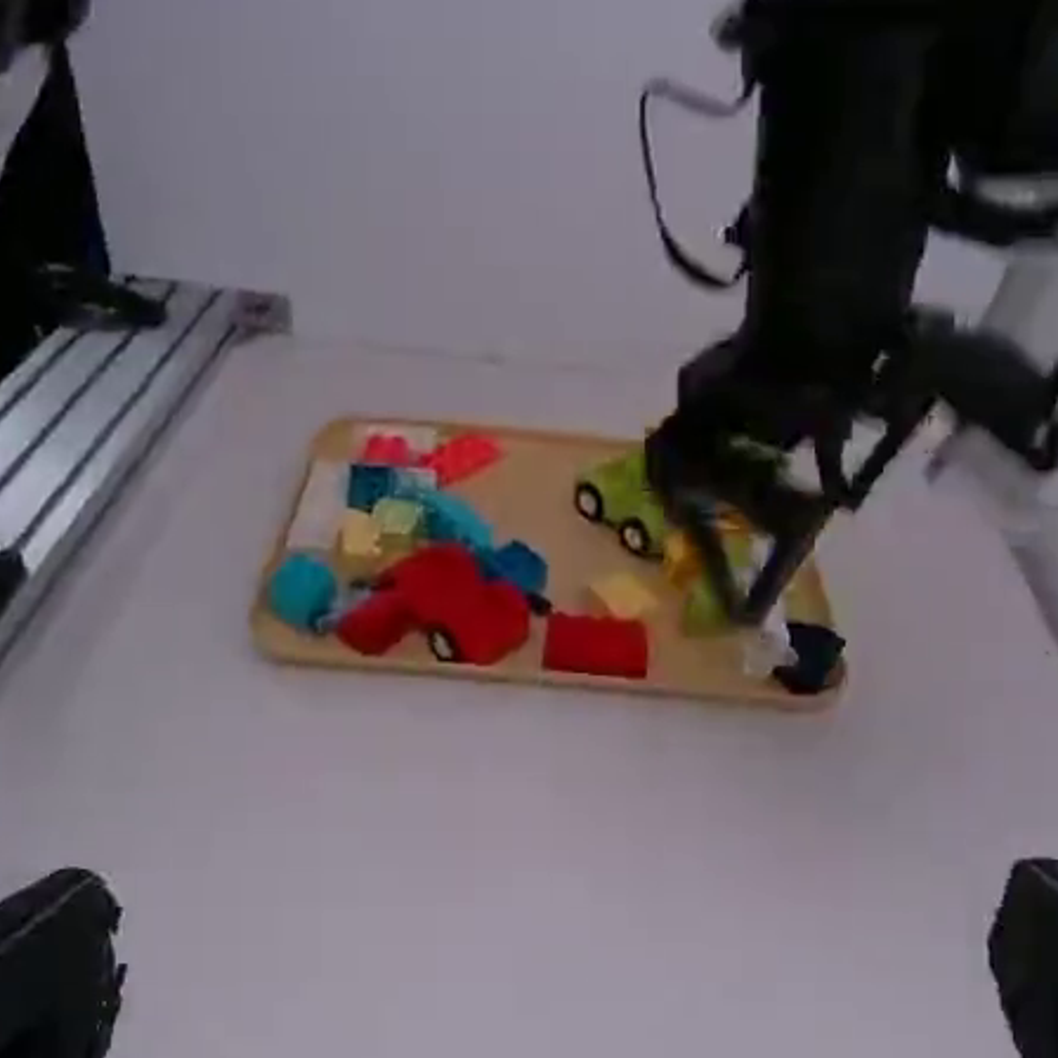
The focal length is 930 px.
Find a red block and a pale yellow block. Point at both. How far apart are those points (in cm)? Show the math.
Red block: pixel (601, 645), depth ≈ 57.2 cm
Pale yellow block: pixel (619, 593), depth ≈ 61.2 cm
Offset in the image plane ≈ 3.4 cm
Depth offset = 61.2 - 57.2 = 4.0 cm
Distance = sqrt(offset in the image plane^2 + depth offset^2) = sqrt(3.4^2 + 4.0^2) = 5.2 cm
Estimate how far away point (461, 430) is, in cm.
75.9
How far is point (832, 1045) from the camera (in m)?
0.426
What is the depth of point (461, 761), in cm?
52.3
